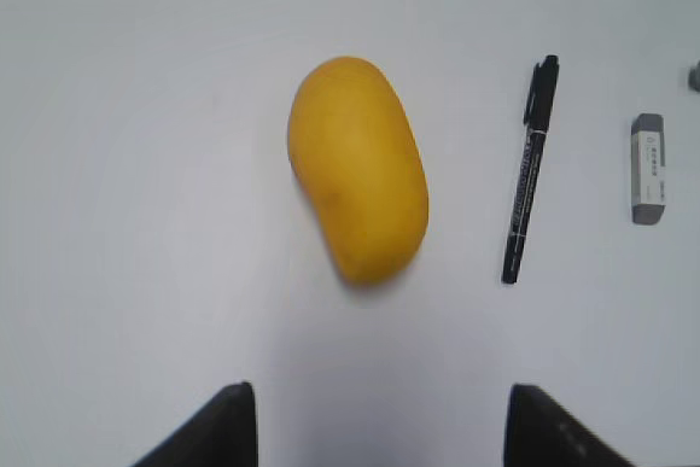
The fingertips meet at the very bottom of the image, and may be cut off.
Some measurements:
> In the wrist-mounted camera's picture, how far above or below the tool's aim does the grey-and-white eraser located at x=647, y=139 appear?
up 0.020 meters
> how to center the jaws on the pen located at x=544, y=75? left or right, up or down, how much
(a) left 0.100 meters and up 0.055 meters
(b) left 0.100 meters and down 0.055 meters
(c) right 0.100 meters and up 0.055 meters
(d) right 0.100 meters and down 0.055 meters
c
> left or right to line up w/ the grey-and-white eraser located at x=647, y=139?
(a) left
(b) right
b
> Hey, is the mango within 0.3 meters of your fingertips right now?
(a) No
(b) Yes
b
